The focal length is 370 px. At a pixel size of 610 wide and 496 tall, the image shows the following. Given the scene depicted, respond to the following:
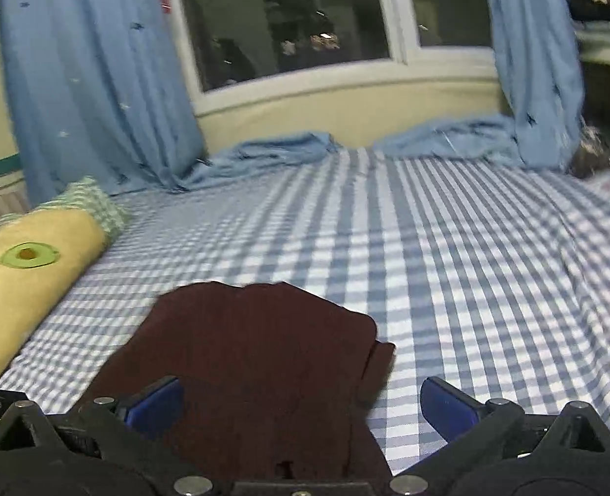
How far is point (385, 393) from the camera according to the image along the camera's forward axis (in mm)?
356

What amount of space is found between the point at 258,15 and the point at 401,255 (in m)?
1.18

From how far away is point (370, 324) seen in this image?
1.442 ft

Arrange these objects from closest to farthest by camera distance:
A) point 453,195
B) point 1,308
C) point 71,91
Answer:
point 1,308
point 453,195
point 71,91

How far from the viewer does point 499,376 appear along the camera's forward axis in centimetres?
33.9

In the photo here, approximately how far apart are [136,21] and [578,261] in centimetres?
135.4

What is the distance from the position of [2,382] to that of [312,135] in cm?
116.8

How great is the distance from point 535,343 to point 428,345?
13.5 cm

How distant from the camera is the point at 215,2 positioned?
1222 millimetres

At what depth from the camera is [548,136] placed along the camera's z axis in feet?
2.86

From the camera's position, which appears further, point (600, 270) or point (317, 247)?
point (317, 247)

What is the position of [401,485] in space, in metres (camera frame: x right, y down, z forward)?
(0.016, 0.039, 0.051)

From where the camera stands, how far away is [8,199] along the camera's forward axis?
48.35 inches

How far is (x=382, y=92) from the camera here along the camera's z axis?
120.1 centimetres

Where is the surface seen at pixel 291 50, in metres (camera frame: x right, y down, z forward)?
(-0.049, -0.768, 1.286)

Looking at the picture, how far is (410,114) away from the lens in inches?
48.06

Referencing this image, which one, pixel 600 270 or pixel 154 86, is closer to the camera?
pixel 600 270
